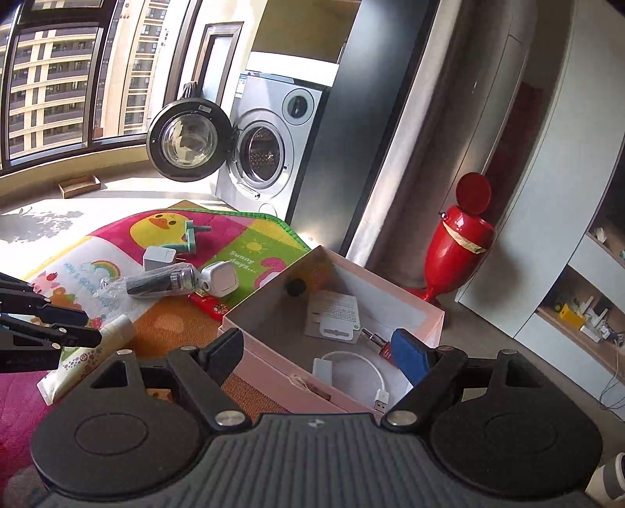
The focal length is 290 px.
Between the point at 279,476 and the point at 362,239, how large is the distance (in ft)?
4.282

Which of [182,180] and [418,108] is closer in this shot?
[418,108]

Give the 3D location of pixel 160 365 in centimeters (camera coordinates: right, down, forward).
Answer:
(-5.1, 3.3, 8.0)

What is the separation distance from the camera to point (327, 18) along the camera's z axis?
1.491 m

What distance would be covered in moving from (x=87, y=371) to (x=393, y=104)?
122.9cm

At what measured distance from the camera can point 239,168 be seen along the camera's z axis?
1.585 m

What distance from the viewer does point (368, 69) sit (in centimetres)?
101.5

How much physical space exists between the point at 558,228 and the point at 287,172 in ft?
4.771

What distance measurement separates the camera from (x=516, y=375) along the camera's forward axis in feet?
0.241

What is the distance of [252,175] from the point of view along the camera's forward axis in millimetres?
1607

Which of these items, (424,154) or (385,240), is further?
(385,240)

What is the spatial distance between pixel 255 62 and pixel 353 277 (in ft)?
5.051

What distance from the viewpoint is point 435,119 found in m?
1.100

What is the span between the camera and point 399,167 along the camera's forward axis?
3.642 ft

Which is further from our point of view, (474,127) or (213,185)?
(213,185)

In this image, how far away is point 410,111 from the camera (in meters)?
0.997

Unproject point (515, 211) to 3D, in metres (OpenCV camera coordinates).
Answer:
(1.035, -0.272, 1.248)

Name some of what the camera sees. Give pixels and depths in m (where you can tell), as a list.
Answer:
- white cable (381, 398)
- pink box (274, 367): 0.238 m
- card (338, 313): 0.364 m
